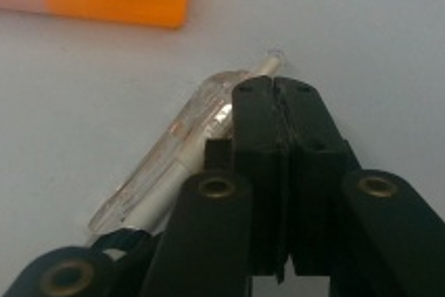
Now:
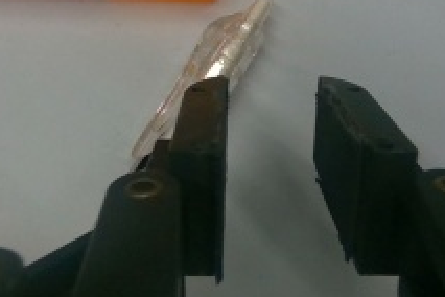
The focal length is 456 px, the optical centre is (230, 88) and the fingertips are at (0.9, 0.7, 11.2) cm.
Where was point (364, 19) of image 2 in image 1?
[347, 62]
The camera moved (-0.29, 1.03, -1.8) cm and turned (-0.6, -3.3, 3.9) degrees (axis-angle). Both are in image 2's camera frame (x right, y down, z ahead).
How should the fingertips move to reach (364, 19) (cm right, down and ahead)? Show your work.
In image 1: (347, 62)
Lens distortion: small
Corrected for the turn = (347, 62) rotated by (0.6, 3.3, -3.9) degrees = (373, 48)
Shift in y = 48 - 19 = 29 px
Pixels from centre = 48 - 88 = -40 px
Depth = (focal length * move down - pixels from centre * move ahead) / shift = (456 * 1.03 - (-40) * (-1.8)) / 29 = (469.68 - 72) / 29 = 397.68 / 29 = 13.7 cm
Right of the camera = (x - centre x) * depth / focal length = (364 - 230) * 13.7 / 456 = 4.0 cm
Down from the camera = (y - centre y) * depth / focal length = (19 - 88) * 13.7 / 456 = -2.1 cm
Offset = (right, down, depth) - fingertips = (4.0, -2.1, 13.7) - (0.9, 0.7, 11.2) = (3.1, -2.8, 2.5) cm
Between the fingers? no
